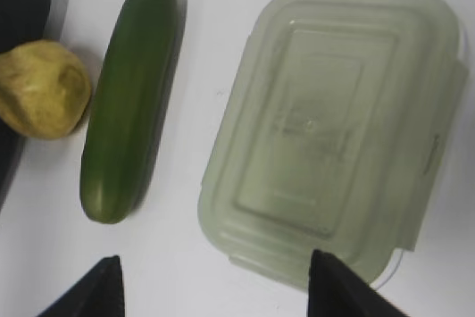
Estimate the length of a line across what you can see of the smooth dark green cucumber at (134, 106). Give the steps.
Actual size ≈ 5.2 cm
Edges: (93, 97), (166, 113)
Size in the image = √((166 − 93)² + (113 − 97)²) = 75 px
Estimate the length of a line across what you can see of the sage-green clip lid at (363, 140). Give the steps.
Actual size ≈ 10.4 cm
Edges: (230, 98), (440, 165)
Size in the image = √((440 − 230)² + (165 − 98)²) = 220 px
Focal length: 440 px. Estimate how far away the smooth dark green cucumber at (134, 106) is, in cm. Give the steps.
Distance from the camera = focal length × actual size ÷ size in the image = 440 × 5.2 ÷ 75 = 30.5 cm
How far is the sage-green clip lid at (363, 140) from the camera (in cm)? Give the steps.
Distance from the camera = focal length × actual size ÷ size in the image = 440 × 10.4 ÷ 220 = 20.8 cm
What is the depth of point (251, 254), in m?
0.211
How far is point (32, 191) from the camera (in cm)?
36.4
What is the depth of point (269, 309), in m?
0.265
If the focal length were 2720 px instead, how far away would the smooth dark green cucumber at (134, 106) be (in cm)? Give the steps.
Distance from the camera = focal length × actual size ÷ size in the image = 2720 × 5.2 ÷ 75 = 188.6 cm
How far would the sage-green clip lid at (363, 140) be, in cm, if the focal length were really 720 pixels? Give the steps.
Distance from the camera = focal length × actual size ÷ size in the image = 720 × 10.4 ÷ 220 = 34.0 cm
